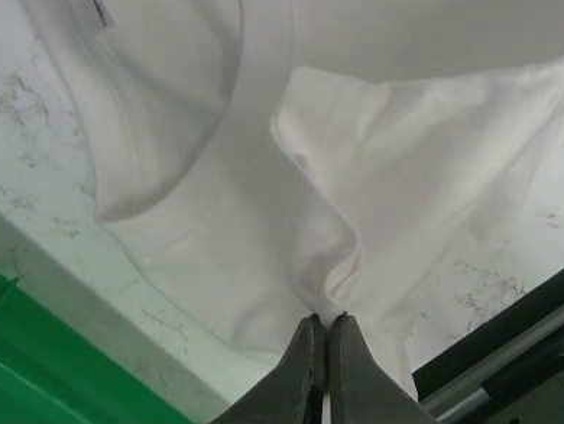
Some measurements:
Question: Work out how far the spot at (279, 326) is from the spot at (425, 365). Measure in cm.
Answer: 9.0 centimeters

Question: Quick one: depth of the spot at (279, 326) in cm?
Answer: 27.4 centimeters

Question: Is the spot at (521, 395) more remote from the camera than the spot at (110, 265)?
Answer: yes

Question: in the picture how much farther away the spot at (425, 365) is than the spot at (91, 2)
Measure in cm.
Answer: 8.3 centimeters

